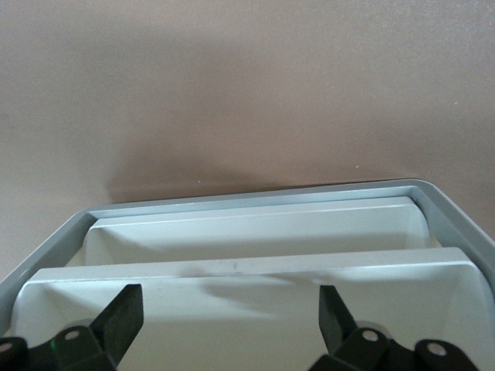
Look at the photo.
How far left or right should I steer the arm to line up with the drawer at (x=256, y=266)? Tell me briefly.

Something like 1.4 cm right.

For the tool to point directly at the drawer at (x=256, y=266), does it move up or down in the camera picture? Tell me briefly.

In the picture, up.

